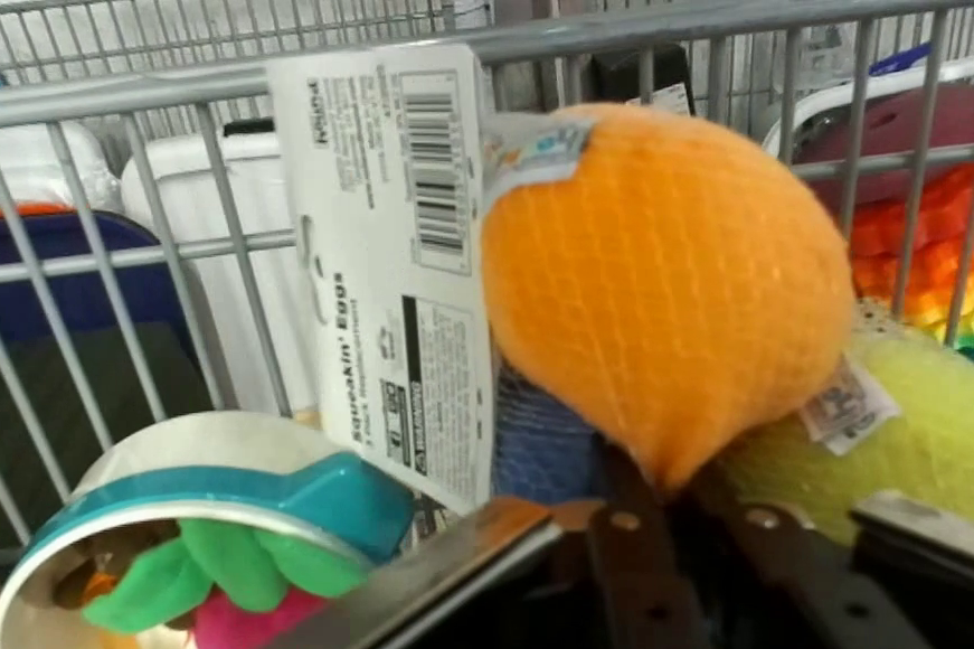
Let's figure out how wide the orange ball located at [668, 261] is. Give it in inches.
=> I'd say 2.4 in.
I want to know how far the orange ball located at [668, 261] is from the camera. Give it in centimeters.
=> It's roughly 14.0 cm from the lens.
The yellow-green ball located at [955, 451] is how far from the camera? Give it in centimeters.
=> Somewhere near 15.0 cm.
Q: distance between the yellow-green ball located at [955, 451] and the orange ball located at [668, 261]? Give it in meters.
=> That's roughly 0.065 m.
